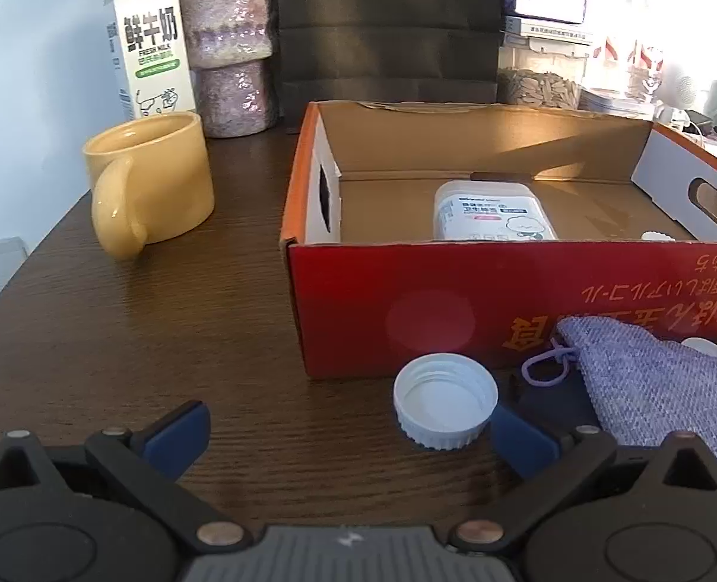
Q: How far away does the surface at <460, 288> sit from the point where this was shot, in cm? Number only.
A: 16
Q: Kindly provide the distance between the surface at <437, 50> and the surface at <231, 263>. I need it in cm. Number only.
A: 36
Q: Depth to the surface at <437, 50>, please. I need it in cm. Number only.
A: 45
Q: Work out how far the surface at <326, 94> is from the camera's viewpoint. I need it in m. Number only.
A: 0.48
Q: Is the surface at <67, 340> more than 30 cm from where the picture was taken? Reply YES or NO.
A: NO.
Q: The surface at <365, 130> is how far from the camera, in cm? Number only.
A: 35
